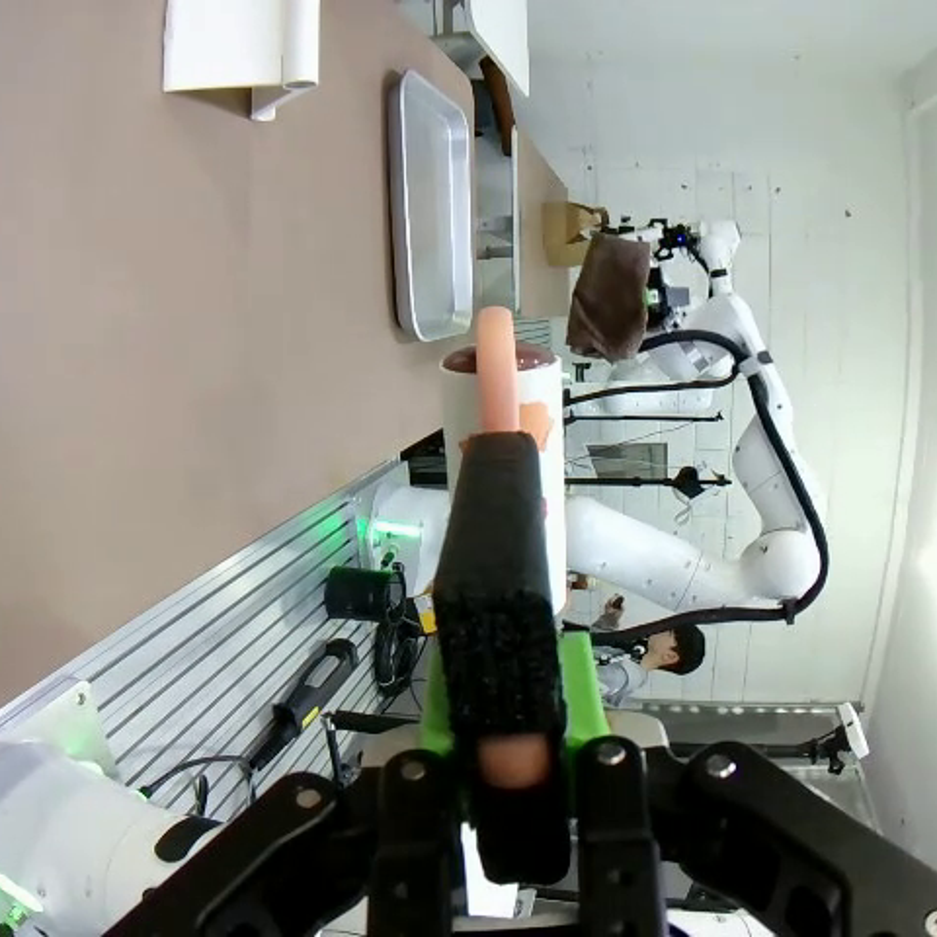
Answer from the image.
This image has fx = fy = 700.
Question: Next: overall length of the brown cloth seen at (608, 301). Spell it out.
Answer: one hundred fifty-two millimetres

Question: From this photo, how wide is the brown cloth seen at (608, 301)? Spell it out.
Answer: eighty-nine millimetres

